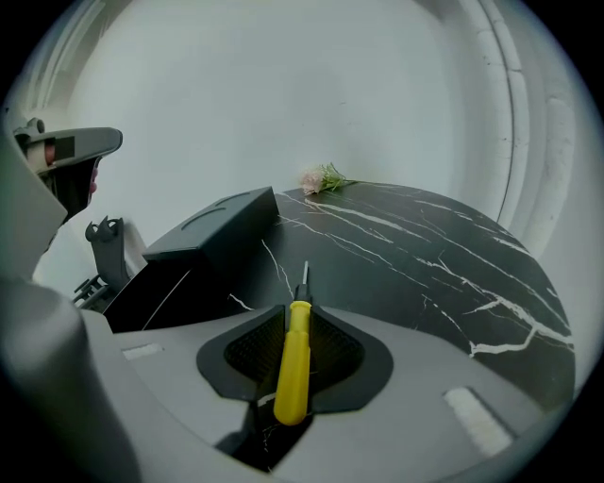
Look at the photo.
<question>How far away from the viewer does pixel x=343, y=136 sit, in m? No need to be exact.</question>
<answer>0.43 m.</answer>
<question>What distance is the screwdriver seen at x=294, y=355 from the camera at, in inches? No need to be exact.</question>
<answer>3 in.</answer>
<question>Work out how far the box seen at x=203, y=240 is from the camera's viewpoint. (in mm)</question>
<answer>125 mm.</answer>
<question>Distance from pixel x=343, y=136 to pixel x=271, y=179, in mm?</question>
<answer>309 mm.</answer>
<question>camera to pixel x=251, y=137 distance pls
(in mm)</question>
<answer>439 mm.</answer>
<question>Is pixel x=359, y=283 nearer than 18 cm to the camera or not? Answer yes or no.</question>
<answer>Yes.</answer>
